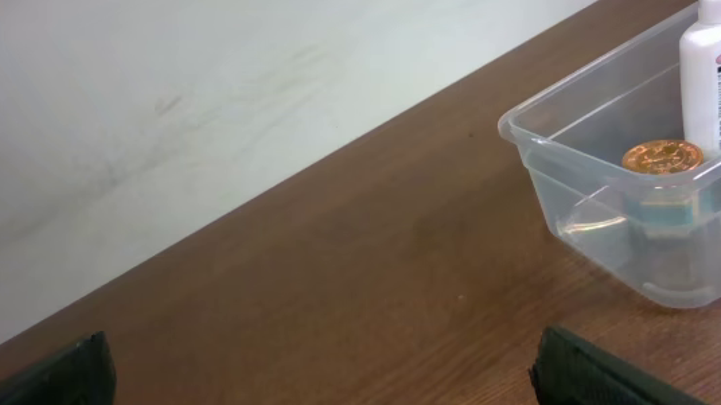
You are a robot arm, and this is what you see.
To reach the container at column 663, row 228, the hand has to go right.
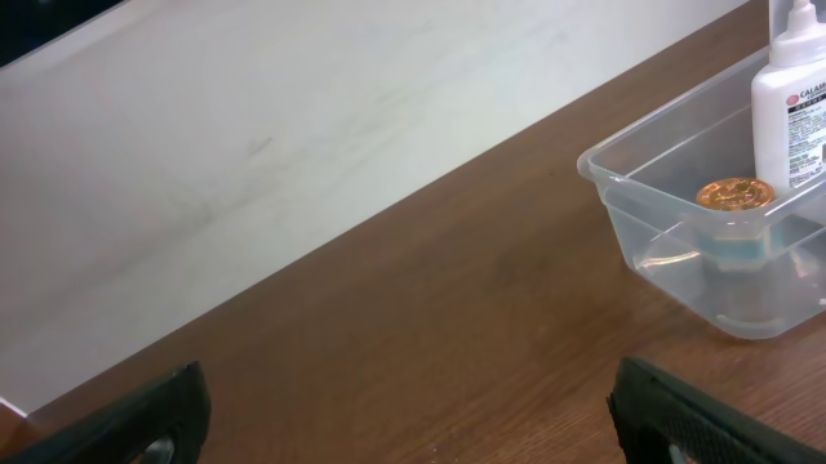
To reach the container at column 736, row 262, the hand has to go right.
